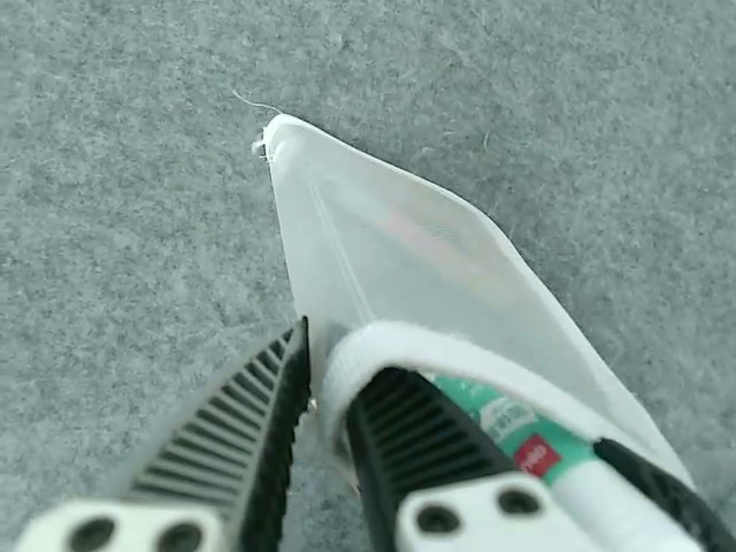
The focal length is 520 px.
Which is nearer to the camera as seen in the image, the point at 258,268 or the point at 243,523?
the point at 243,523

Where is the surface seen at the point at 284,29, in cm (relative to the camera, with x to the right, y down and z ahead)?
(-5.2, -15.7, 32.9)

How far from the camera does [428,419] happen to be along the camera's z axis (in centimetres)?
9.7

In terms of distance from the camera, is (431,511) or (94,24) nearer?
(431,511)

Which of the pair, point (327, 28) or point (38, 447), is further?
point (327, 28)

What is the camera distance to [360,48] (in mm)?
340

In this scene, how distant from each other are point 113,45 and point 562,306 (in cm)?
31.6

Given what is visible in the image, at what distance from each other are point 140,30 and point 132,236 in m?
0.123

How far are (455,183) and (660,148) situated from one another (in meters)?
0.166

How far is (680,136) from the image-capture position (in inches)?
15.32

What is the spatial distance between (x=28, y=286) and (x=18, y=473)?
9.5cm

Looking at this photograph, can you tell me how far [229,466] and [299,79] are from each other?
0.948 feet

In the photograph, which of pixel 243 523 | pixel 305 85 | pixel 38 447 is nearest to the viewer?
pixel 243 523

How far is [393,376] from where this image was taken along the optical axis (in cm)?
11.3

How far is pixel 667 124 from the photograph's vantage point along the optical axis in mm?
388

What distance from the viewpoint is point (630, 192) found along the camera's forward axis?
0.371 metres

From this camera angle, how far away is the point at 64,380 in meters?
0.274

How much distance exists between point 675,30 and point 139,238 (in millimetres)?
418

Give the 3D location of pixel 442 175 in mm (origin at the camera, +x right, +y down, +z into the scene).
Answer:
(50, -68, 342)

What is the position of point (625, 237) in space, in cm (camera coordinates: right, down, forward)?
(17.9, -2.9, 36.0)

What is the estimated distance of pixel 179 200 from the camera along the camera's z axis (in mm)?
299

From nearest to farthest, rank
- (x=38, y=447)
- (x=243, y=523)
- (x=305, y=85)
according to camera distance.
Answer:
(x=243, y=523) → (x=38, y=447) → (x=305, y=85)

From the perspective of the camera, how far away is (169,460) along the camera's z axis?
0.276 ft
